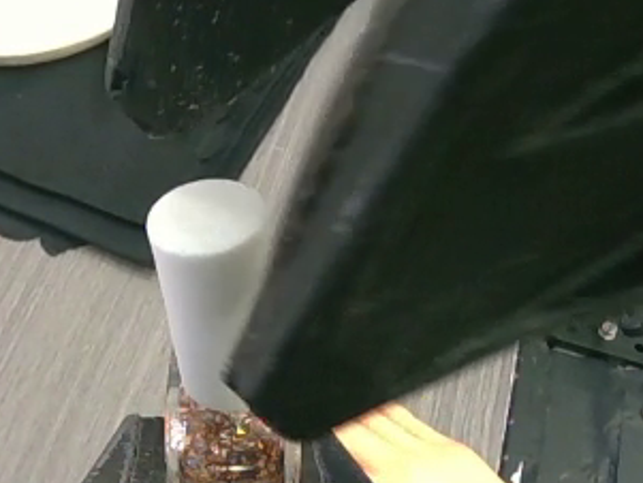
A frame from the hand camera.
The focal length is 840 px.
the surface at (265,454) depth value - 11.7 centimetres
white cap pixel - (206,272)
